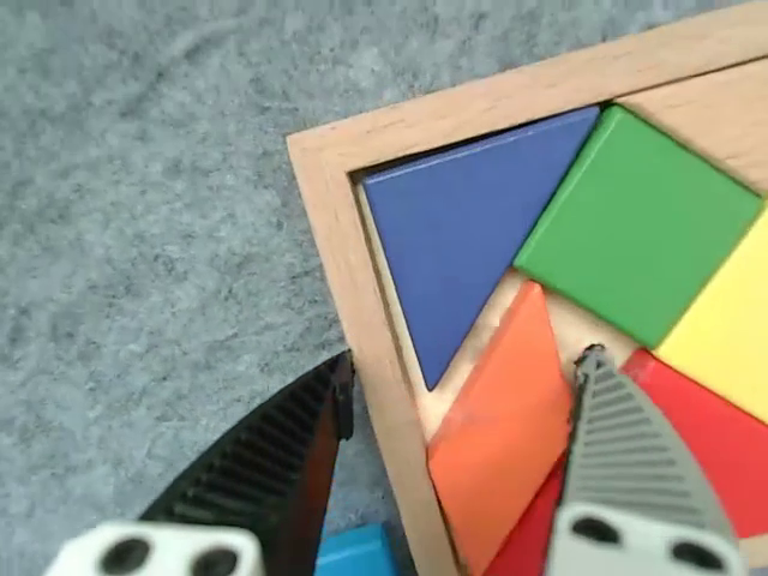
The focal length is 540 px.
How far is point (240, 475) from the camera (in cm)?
8.9
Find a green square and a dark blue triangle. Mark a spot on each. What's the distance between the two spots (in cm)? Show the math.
Green square: at (636, 234), depth ~ 10.6 cm
Dark blue triangle: at (462, 240), depth ~ 10.9 cm
Offset in the image plane ~ 3.3 cm
Depth offset = 10.9 - 10.6 = 0.3 cm
Straight-line distance = sqrt(offset in the image plane**2 + depth offset**2) = sqrt(3.3**2 + 0.3**2) = 3.3 cm
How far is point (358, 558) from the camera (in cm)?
13.1
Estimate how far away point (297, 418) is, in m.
0.105
